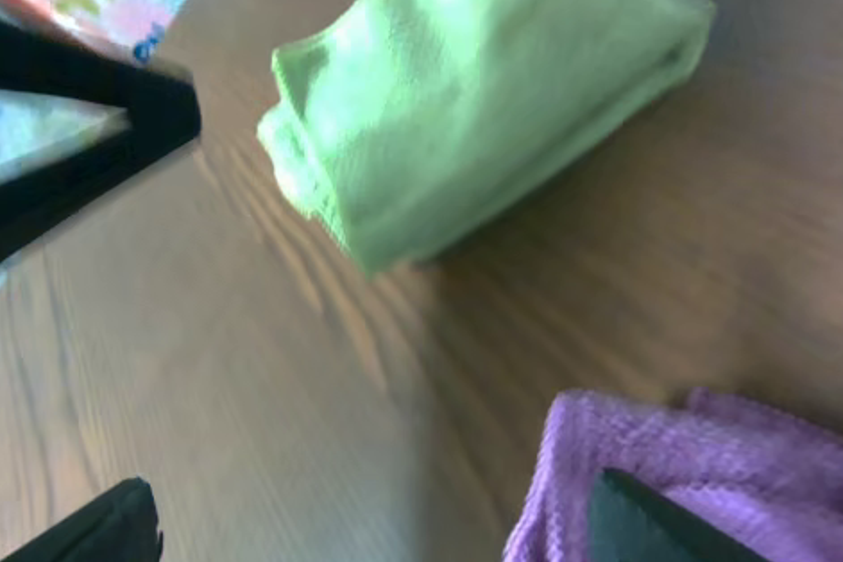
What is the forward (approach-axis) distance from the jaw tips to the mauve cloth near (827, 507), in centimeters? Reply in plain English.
The mauve cloth near (827, 507) lies ahead of the gripper tips, along the gripper axis, by 2.7 cm.
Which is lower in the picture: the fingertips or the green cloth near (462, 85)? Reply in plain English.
In the picture, the fingertips appear lower than the green cloth near (462, 85).
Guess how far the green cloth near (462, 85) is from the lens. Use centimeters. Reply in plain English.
The z-distance from the camera to the green cloth near (462, 85) is 22.7 cm.
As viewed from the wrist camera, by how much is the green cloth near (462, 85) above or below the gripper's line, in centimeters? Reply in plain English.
Measured in the wrist cam image, the green cloth near (462, 85)'s vertical distance from the end effector's aim line is 5.5 cm up.
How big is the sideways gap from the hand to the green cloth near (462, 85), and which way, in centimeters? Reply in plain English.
The arm's lateral step to align the jaws with the green cloth near (462, 85) is 3.9 cm right.
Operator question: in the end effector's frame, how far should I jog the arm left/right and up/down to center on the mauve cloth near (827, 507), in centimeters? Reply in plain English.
The sideways and vertical offset from the gripper's axis to the mauve cloth near (827, 507) is 10.4 cm right and 2.3 cm down.
